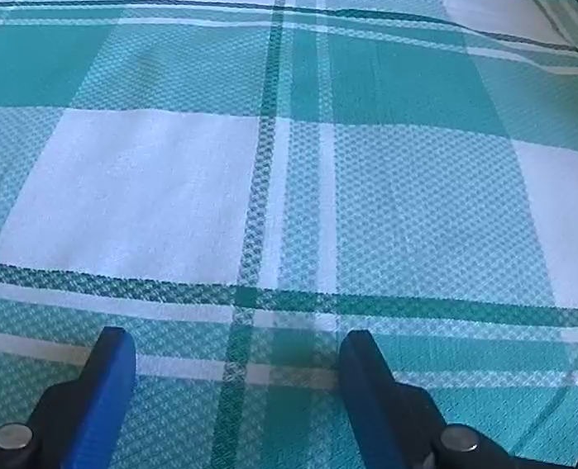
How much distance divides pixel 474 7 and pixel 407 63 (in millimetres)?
95

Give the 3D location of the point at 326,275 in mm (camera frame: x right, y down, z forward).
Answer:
(11, 12, 145)

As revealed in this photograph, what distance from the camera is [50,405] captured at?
8.2cm

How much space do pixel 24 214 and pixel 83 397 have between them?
0.086 m

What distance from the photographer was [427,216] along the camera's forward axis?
0.164m

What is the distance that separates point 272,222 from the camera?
0.155m

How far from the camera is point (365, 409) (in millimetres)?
97

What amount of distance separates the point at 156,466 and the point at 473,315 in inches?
3.74

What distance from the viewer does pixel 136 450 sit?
107 millimetres

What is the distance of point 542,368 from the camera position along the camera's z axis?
0.130 metres

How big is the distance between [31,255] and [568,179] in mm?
196

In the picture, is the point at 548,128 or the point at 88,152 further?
the point at 548,128

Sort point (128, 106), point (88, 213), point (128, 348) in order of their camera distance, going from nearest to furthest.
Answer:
1. point (128, 348)
2. point (88, 213)
3. point (128, 106)

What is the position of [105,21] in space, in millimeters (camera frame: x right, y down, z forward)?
(-91, -108, 228)

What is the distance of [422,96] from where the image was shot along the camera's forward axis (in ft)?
0.673

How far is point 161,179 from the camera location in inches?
6.39

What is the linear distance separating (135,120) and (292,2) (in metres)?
0.126

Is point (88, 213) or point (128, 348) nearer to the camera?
point (128, 348)

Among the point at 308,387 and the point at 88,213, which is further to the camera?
the point at 88,213

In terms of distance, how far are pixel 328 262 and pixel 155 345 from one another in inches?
2.15

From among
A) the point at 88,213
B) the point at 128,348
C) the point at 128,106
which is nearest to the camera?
the point at 128,348

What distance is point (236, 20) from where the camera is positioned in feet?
0.771

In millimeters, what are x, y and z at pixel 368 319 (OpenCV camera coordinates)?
(22, 23, 137)
